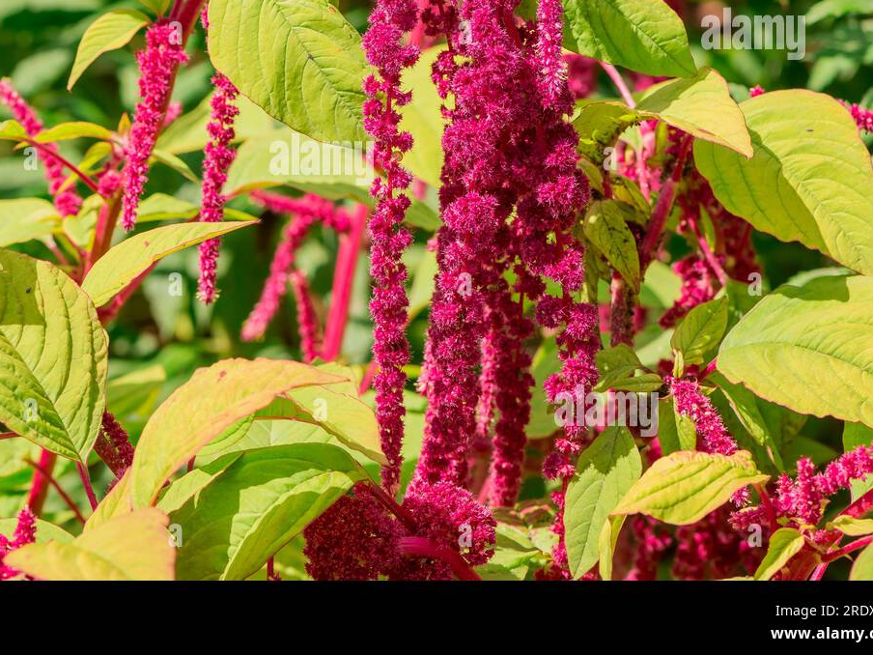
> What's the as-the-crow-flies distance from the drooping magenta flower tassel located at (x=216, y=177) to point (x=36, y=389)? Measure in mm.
117 millimetres
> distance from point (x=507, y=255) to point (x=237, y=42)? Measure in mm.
141 millimetres
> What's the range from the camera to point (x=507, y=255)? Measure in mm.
789 millimetres
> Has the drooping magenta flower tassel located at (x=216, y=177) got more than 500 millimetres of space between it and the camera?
yes
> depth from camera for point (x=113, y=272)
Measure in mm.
820 millimetres
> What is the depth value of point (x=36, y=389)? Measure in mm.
776 millimetres
